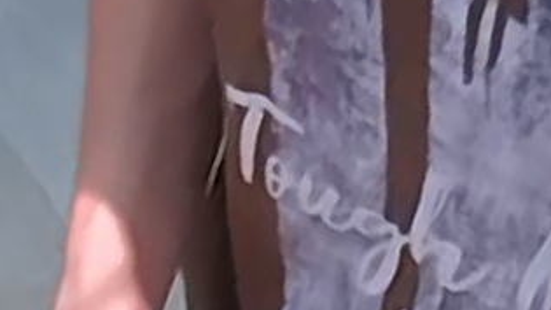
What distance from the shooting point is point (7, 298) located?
1.711m

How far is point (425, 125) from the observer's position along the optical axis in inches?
13.27

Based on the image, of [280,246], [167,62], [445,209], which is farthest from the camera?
[167,62]

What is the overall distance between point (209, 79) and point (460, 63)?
0.189 m

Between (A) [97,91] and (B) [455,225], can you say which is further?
(A) [97,91]

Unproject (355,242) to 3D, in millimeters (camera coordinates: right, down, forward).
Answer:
(26, 28, 400)

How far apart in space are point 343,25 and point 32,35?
157.4 centimetres

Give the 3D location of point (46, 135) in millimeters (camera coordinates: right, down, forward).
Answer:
(-341, -29, 1825)

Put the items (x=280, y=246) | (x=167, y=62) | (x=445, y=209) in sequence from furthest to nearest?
(x=167, y=62)
(x=280, y=246)
(x=445, y=209)

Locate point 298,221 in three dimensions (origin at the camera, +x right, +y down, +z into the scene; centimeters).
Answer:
(0.8, 2.2, 41.1)

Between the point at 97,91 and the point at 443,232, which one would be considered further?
the point at 97,91

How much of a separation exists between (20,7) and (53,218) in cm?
33.4

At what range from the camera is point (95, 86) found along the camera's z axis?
1.613 feet

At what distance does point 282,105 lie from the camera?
383mm

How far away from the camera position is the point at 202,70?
0.487 m

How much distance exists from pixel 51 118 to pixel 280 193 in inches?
57.46

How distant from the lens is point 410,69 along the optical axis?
0.330 m

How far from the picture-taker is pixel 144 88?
0.482 meters

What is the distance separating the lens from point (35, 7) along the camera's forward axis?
6.146 ft

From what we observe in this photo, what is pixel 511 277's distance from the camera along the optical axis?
1.179 feet

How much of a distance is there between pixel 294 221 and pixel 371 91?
0.263 ft
